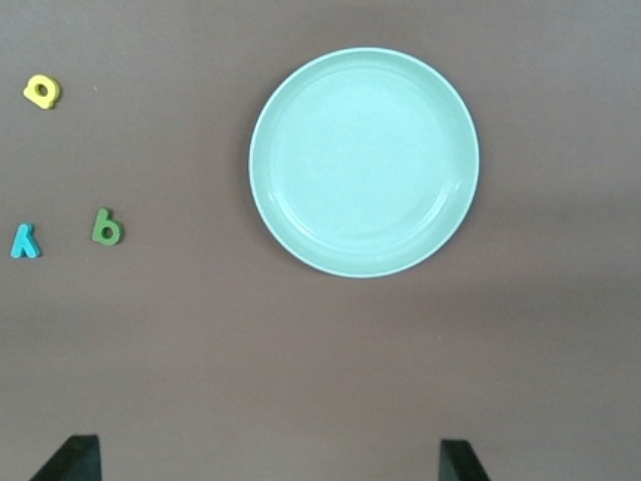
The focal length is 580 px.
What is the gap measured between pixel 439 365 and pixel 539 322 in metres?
0.11

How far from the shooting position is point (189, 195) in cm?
52.7

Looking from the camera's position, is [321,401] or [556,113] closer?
[556,113]

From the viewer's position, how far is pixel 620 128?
1.701 feet

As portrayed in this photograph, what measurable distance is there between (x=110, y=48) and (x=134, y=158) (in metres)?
0.10

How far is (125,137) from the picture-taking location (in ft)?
1.68

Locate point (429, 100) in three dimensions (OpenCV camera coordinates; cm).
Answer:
(9.3, -12.0, 49.6)

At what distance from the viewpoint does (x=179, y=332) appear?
0.56 meters

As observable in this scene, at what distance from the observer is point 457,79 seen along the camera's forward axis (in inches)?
19.87

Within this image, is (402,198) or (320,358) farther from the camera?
(320,358)

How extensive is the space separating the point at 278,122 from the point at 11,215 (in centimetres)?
26.5

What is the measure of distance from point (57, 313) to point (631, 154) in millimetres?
561

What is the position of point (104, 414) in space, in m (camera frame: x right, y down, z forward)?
(-0.222, 0.179, 0.585)

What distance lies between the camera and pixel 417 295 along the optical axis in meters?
0.56

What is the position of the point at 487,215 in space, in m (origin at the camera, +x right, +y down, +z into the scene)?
(0.154, -0.023, 0.537)

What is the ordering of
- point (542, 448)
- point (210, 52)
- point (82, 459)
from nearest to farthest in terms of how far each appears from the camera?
point (82, 459) → point (210, 52) → point (542, 448)

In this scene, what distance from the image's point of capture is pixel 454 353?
573mm

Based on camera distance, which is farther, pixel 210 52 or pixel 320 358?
pixel 320 358

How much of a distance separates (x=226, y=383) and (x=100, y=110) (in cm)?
28.6

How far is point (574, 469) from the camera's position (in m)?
0.61

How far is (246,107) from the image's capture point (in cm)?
50.8

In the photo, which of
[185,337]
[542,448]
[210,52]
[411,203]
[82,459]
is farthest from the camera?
[542,448]

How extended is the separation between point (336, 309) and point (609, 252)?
264 mm
